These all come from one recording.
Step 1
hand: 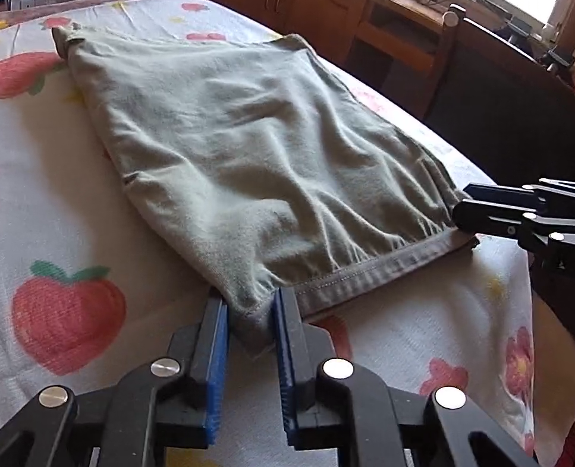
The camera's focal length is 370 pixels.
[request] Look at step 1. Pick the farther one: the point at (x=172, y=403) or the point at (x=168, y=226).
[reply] The point at (x=168, y=226) is further.
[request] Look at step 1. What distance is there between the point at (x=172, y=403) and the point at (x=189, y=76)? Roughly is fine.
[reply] About 21 centimetres, straight-line.
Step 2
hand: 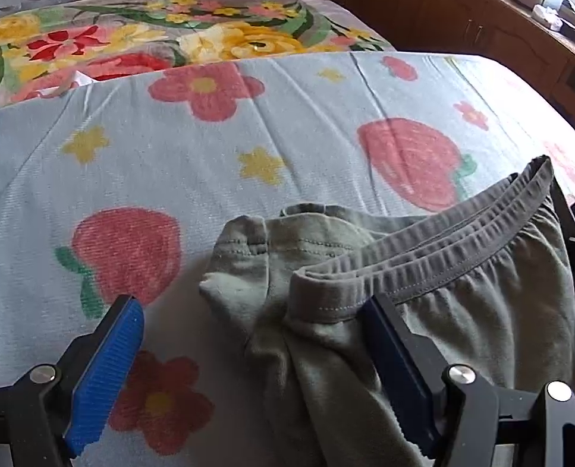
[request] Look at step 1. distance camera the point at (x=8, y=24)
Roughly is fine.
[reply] I'd estimate 78 centimetres.
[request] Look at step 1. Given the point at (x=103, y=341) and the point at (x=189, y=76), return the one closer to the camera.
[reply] Looks like the point at (x=103, y=341).
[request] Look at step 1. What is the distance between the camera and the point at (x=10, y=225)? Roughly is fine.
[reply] Somewhere near 14 centimetres.
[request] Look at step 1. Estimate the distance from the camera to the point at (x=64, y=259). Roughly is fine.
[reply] Estimated at 14 centimetres.
